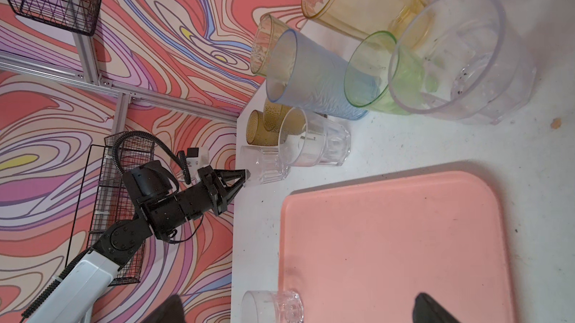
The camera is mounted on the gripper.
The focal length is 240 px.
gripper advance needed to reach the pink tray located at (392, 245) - 6.1 in
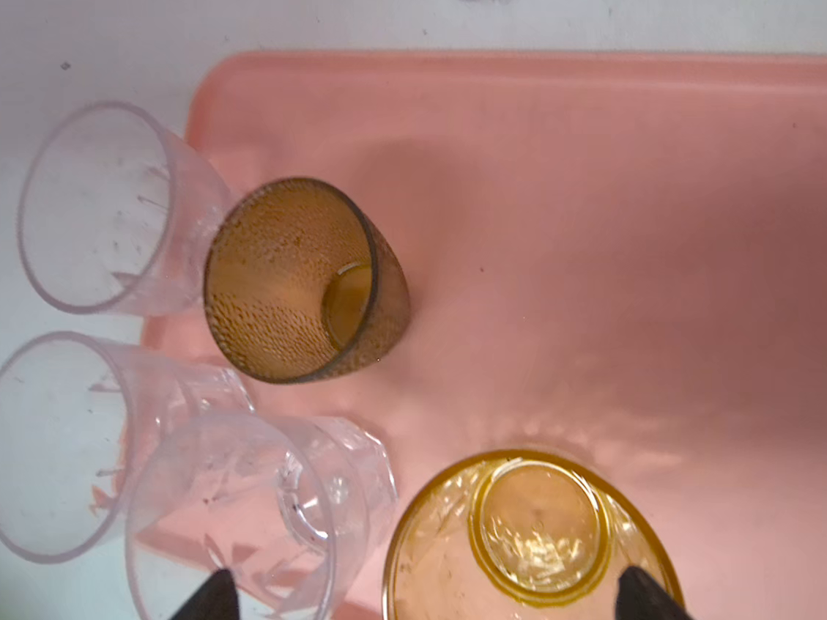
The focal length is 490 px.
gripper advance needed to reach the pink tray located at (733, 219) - 5.7 in
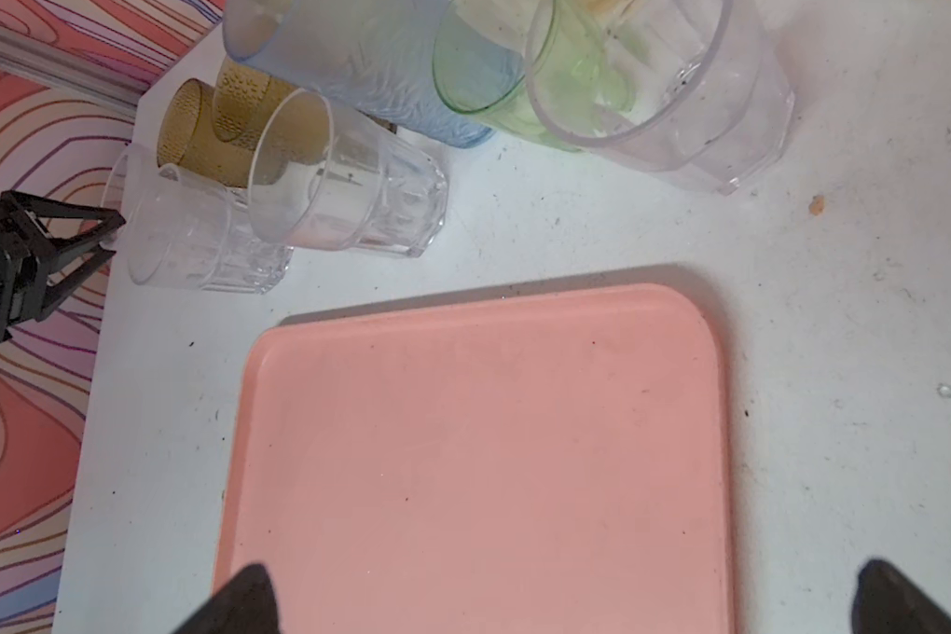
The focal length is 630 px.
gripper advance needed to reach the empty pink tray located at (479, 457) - 7.2 in
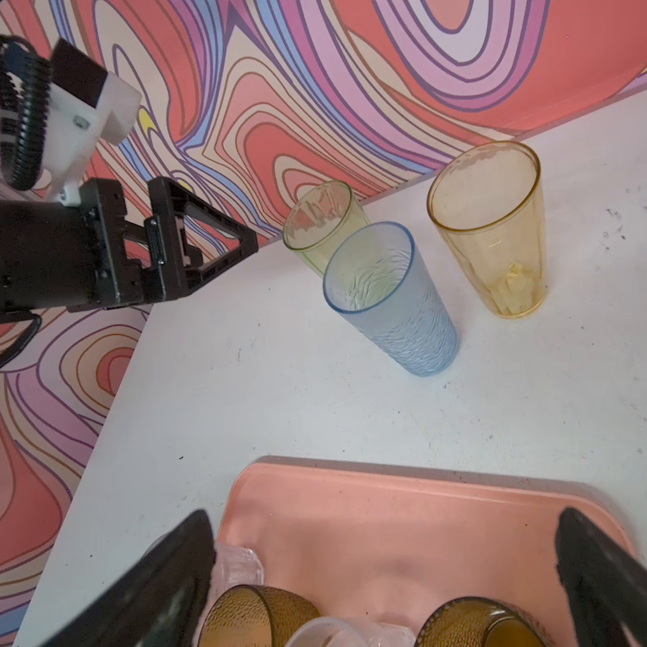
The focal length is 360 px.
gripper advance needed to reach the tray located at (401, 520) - 5.8 in
